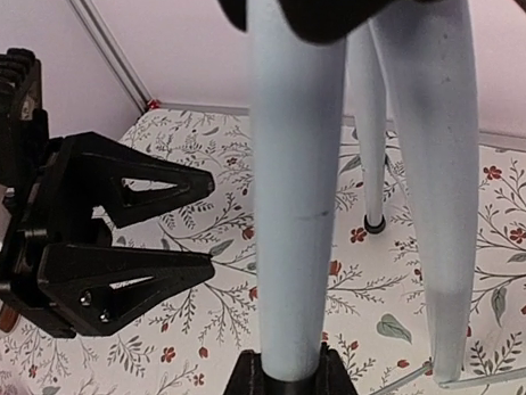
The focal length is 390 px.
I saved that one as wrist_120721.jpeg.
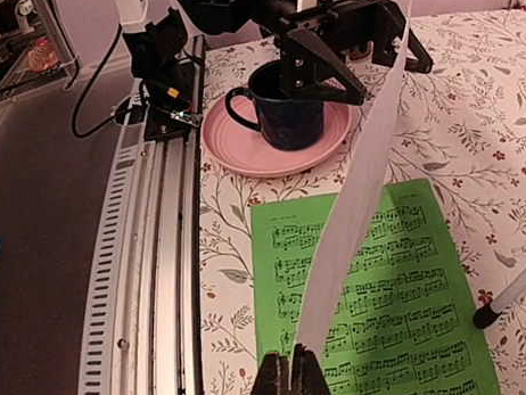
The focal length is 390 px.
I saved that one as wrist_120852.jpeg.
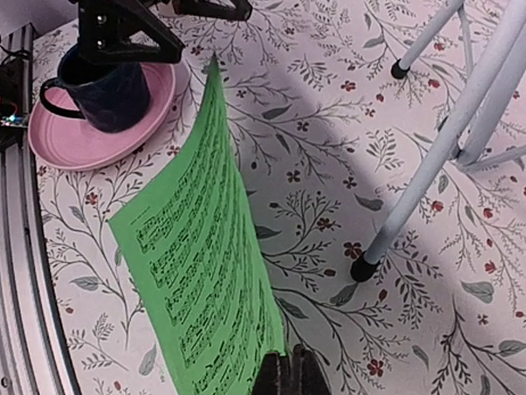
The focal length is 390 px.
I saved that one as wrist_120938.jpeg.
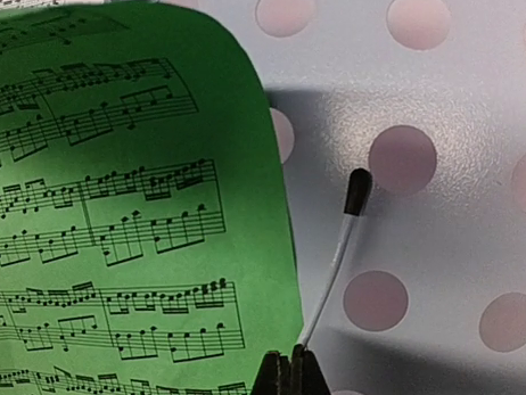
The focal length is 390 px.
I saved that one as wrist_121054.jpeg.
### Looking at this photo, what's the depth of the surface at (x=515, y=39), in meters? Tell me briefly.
Around 0.089 metres.

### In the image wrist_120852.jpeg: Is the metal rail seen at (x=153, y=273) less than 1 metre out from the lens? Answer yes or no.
Yes.

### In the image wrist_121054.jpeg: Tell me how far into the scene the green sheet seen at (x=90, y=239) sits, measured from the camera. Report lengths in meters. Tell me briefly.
It's roughly 0.115 metres from the lens.

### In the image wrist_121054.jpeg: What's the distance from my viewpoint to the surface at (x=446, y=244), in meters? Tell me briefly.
The depth is 0.101 metres.

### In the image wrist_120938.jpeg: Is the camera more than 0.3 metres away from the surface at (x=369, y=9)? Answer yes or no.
Yes.

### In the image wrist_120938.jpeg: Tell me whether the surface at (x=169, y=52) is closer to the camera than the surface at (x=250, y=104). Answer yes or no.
Yes.

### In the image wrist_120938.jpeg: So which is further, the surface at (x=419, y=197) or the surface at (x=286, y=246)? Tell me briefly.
I think the surface at (x=286, y=246).

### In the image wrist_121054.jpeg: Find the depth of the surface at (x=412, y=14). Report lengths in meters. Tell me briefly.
Looks like 0.099 metres.

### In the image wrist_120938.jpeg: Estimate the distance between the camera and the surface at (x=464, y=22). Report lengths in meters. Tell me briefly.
Roughly 0.274 metres.

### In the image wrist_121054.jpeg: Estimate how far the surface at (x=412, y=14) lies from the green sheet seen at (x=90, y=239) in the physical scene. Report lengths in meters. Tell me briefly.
Best guess: 0.120 metres.

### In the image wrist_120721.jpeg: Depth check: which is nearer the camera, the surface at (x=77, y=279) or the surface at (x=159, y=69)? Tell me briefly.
The surface at (x=77, y=279) sits closer.

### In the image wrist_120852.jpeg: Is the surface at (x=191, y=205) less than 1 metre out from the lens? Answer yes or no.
Yes.

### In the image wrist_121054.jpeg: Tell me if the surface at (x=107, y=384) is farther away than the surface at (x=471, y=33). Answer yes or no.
Yes.

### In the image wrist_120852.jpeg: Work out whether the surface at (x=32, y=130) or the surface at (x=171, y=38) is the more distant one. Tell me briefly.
The surface at (x=32, y=130) sits farther back.

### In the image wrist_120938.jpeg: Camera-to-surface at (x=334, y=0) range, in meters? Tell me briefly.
The camera is 0.514 metres from the surface at (x=334, y=0).

